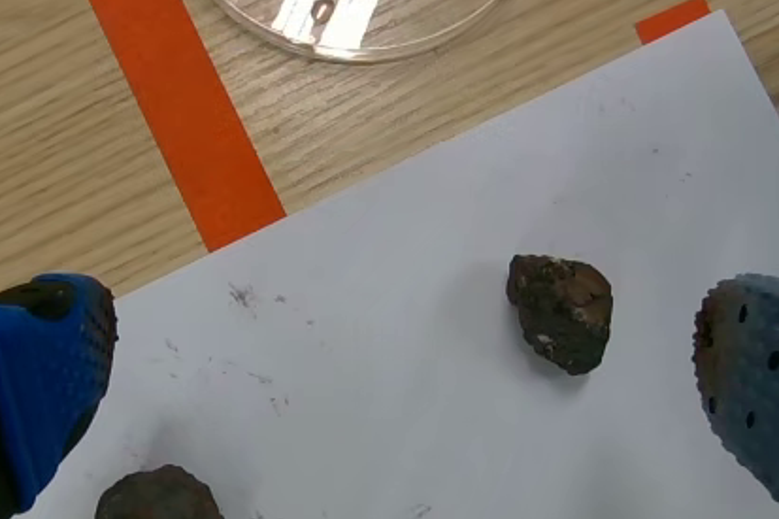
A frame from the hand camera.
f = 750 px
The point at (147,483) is 0.6 inches above the work surface.
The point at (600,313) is 0.8 inches above the work surface.
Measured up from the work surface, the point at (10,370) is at 3.3 inches.
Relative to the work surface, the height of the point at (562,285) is 0.8 inches.
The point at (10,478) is 3.1 inches above the work surface.
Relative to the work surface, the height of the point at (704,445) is 0.0 inches.
